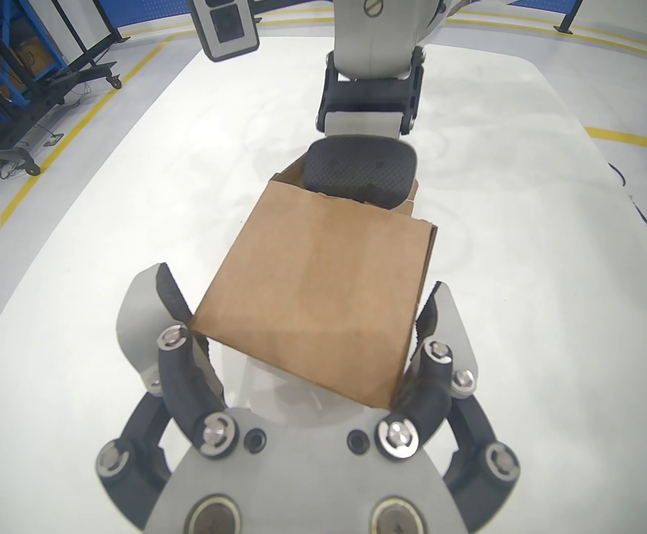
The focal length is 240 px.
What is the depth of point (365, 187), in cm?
11.9
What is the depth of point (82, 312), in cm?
18.3
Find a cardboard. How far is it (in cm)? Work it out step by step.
Position in the image: (315, 290)
Endpoints: (241, 230), (417, 305)
Size in the image = √((417 − 241)² + (305 − 230)²) = 191 px
Actual size ≈ 8.5 cm
Distance from the camera = focal length × actual size / size in the image = 240 × 8.5 / 191 = 10.7 cm
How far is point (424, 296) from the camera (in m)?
0.180
